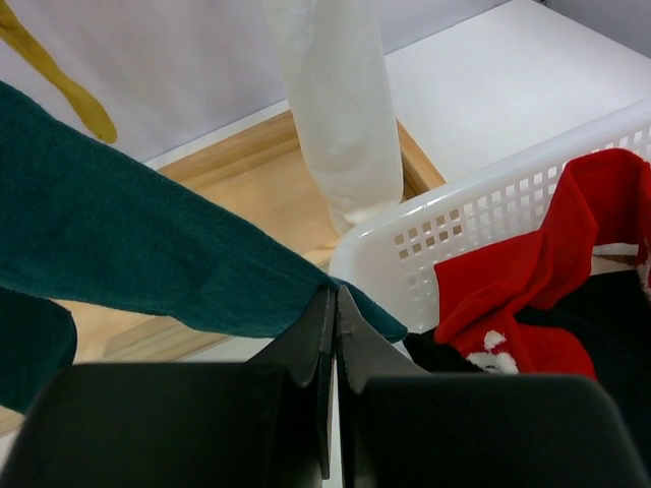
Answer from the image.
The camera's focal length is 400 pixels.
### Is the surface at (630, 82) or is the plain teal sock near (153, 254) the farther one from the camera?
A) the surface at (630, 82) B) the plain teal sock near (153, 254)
A

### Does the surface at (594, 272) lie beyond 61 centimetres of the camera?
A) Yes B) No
B

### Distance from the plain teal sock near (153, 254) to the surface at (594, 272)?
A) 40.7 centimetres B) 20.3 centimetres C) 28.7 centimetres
C

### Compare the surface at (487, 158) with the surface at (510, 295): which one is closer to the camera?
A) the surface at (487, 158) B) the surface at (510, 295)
B

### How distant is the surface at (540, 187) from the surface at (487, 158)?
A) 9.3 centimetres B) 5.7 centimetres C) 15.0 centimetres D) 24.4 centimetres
C

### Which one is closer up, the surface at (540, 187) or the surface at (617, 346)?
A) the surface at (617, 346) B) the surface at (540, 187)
A

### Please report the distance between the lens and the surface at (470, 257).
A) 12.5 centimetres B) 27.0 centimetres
B

